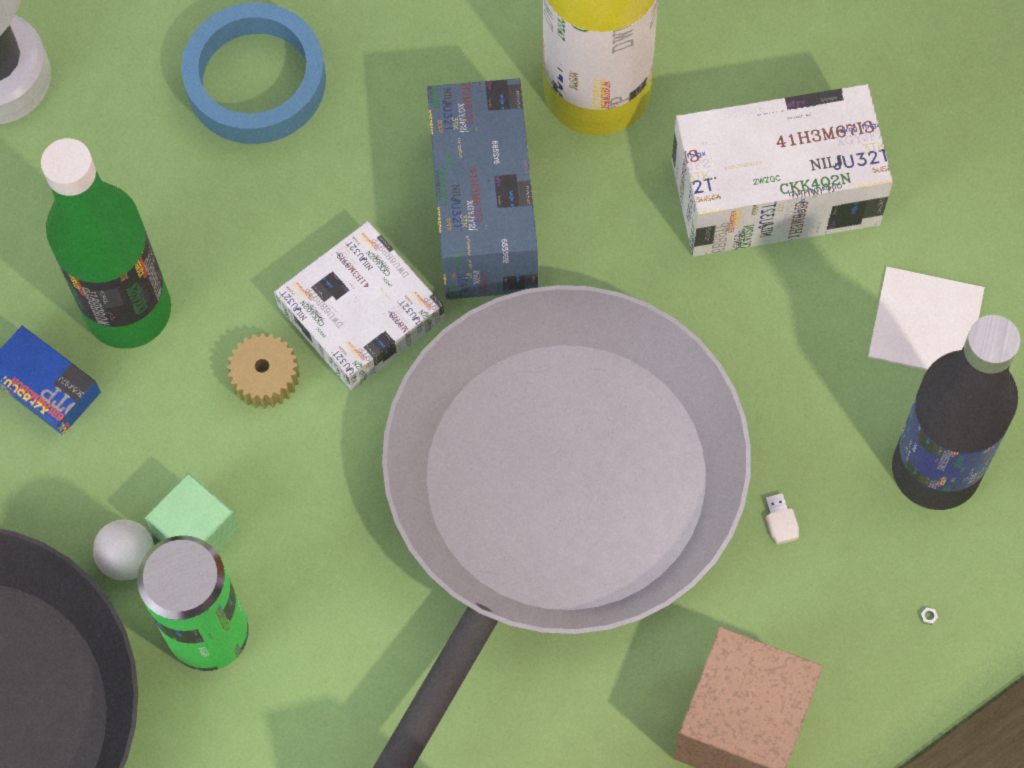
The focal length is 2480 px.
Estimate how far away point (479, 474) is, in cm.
165.6
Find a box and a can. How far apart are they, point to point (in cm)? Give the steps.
Box: at (780, 170), depth ≈ 165.7 cm
Can: at (193, 602), depth ≈ 149.3 cm
Offset in the image plane ≈ 46.1 cm
Depth offset = 165.7 - 149.3 = 16.4 cm
Straight-line distance = √(offset in the image plane² + depth offset²) = √(46.1² + 16.4²) = 48.9 cm
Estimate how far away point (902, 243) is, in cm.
171.5
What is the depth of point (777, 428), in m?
1.668
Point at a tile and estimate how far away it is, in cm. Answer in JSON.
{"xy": [922, 318], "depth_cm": 169.2}
